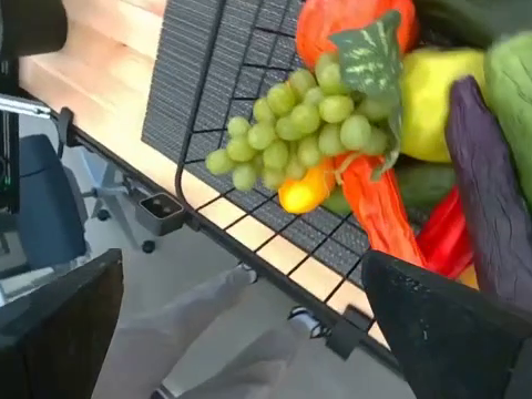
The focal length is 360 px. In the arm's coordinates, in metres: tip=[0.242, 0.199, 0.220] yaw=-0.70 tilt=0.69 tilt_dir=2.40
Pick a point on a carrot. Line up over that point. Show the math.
Carrot: pixel (374, 197)
Spot straight below the gripper: (388, 171)
Gap right in the picture ≈ -0.007 m
Gap up in the picture ≈ -0.020 m
Picture right, in the arm's axes = (cos(yaw), sin(yaw)) = (cos(-0.70), sin(-0.70)) = (0.765, -0.644)
Picture up, in the arm's axes = (-sin(yaw), cos(yaw)) = (0.644, 0.765)
Move = gap right * picture right + gap up * picture up = -0.007 * (0.765, -0.644) + (-0.020) * (0.644, 0.765) = (-0.018, -0.011) m
New position = tip + move = (0.242, 0.199) + (-0.018, -0.011) = (0.224, 0.188) m
Distance to move = sqrt((-0.018)^2 + (-0.011)^2) = 0.021 m
Lined up before the move (within 0.02 m)? 0.021 >= 0.02, so no
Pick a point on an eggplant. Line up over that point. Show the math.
Eggplant: pixel (517, 277)
Spot straight below the gripper: (388, 171)
Gap right in the picture ≈ 0.072 m
Gap up in the picture ≈ -0.040 m
Picture right, in the arm's axes = (cos(yaw), sin(yaw)) = (cos(-0.70), sin(-0.70)) = (0.765, -0.644)
Picture up, in the arm's axes = (-sin(yaw), cos(yaw)) = (0.644, 0.765)
Move = gap right * picture right + gap up * picture up = 0.072 * (0.765, -0.644) + (-0.040) * (0.644, 0.765) = (0.029, -0.077) m
New position = tip + move = (0.242, 0.199) + (0.029, -0.077) = (0.271, 0.122) m
Distance to move = sqrt(0.029^2 + (-0.077)^2) = 0.082 m
Lined up before the move (within 0.02 m)? 0.082 >= 0.02, so no
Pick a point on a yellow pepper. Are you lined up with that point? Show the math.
Yellow pepper: pixel (435, 67)
Spot straight below the gripper: (388, 171)
Gap right in the picture ≈ 0.011 m
Gap up in the picture ≈ 0.059 m
Picture right, in the arm's axes = (cos(yaw), sin(yaw)) = (cos(-0.70), sin(-0.70)) = (0.765, -0.644)
Picture up, in the arm's axes = (-sin(yaw), cos(yaw)) = (0.644, 0.765)
Move = gap right * picture right + gap up * picture up = 0.011 * (0.765, -0.644) + 0.059 * (0.644, 0.765) = (0.046, 0.038) m
New position = tip + move = (0.242, 0.199) + (0.046, 0.038) = (0.288, 0.237) m
Distance to move = sqrt(0.046^2 + 0.038^2) = 0.060 m
Lined up (within 0.02 m)? 0.060 >= 0.02, so no
